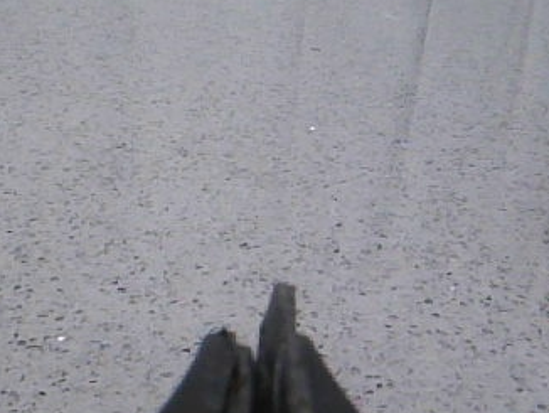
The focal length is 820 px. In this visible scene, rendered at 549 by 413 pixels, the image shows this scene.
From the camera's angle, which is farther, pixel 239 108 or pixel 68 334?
pixel 239 108

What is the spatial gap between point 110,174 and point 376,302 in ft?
0.427

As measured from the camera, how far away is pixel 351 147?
0.382m

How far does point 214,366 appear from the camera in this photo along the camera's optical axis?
0.109m

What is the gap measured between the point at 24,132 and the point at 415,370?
0.217 metres

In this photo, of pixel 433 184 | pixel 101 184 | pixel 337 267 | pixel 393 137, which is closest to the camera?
pixel 337 267

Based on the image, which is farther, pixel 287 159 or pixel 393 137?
pixel 393 137

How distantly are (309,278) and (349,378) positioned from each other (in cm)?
5.2

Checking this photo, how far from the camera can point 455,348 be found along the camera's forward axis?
0.249 m

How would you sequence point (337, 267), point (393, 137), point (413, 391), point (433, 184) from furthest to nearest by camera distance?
point (393, 137) → point (433, 184) → point (337, 267) → point (413, 391)

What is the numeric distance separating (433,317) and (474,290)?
24 mm

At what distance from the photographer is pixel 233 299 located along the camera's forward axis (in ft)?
0.863

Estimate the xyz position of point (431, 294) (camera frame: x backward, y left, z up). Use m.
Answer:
(-0.275, -0.052, -0.029)

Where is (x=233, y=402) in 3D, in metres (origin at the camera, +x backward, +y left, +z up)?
(-0.102, 0.005, -0.024)

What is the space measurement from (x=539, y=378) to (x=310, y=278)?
7.9cm

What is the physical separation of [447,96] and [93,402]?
11.78 inches

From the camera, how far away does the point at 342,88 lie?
0.456 m

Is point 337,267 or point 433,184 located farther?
point 433,184

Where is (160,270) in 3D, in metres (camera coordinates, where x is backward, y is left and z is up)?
(-0.275, 0.038, -0.021)

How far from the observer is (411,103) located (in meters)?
0.442

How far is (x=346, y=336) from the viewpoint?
25.0cm

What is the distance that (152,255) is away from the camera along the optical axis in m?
0.283

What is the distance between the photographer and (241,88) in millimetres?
444
